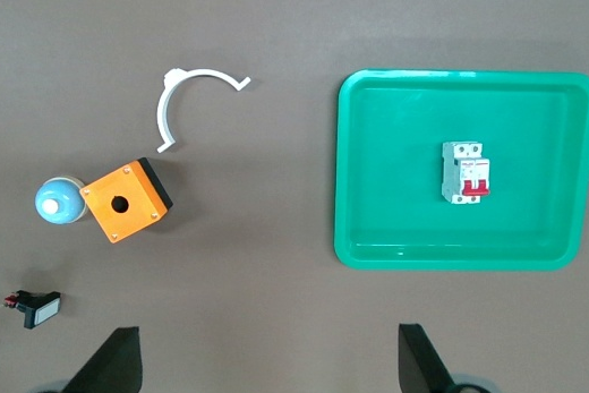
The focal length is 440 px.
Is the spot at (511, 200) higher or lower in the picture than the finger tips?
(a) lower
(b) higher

(b) higher

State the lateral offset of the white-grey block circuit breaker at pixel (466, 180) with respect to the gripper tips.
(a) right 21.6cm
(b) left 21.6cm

(a) right 21.6cm

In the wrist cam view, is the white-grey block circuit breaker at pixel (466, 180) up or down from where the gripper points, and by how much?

Up 0.9cm.

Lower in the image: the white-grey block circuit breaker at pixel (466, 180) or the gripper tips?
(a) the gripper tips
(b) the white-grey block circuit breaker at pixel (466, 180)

(a) the gripper tips

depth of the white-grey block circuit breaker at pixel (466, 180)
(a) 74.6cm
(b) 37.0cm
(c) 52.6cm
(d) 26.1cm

(c) 52.6cm

